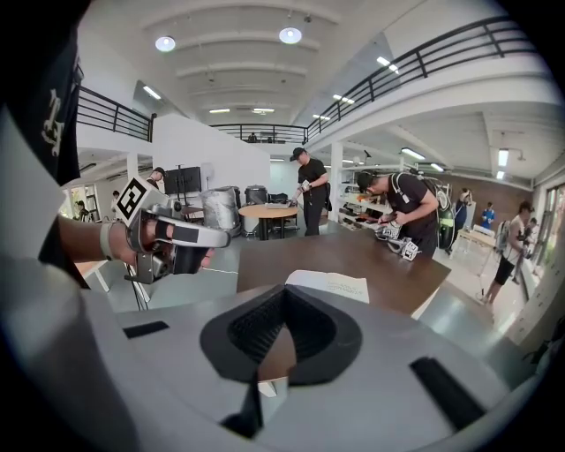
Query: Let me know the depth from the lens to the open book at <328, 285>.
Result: ~48.4 cm
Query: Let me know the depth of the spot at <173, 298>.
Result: ~116.2 cm
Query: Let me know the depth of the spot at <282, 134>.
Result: ~534.1 cm
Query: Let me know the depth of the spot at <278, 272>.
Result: ~63.1 cm
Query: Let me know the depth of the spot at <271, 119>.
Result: ~705.3 cm
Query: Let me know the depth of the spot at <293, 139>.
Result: ~543.4 cm
